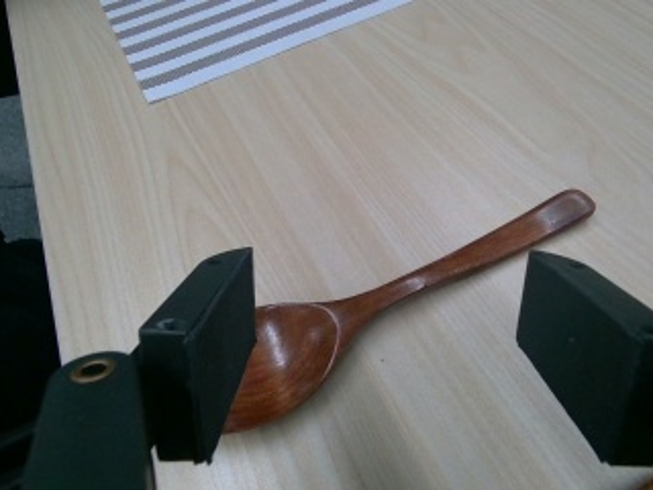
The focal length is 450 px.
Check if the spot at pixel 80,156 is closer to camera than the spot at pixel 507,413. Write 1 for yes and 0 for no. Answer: 0
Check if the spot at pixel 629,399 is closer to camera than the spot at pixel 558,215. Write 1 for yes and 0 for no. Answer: 1
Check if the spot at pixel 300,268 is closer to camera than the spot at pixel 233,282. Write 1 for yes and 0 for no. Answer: 0
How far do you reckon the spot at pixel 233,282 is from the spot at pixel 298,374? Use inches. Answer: The distance is about 2.8 inches.
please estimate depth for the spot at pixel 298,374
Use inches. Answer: Somewhere near 5.8 inches.
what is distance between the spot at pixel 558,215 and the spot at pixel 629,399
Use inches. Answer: Roughly 5.0 inches.
